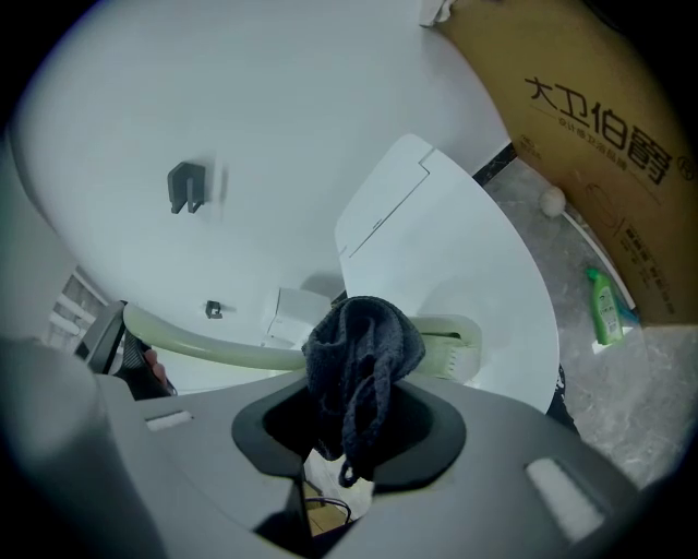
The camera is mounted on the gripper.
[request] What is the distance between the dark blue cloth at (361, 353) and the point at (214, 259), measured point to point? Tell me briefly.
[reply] Going straight from the dark blue cloth at (361, 353) to the point at (214, 259) covers 1.050 m.
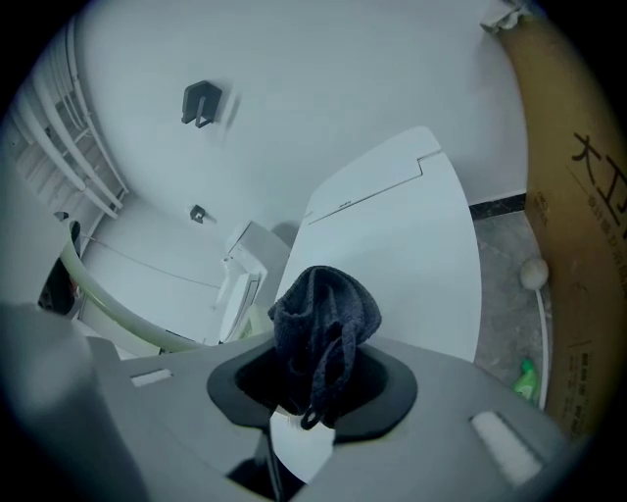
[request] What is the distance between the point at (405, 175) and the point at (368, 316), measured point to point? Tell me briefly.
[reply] Going straight from the point at (405, 175) to the point at (368, 316) covers 0.254 m.
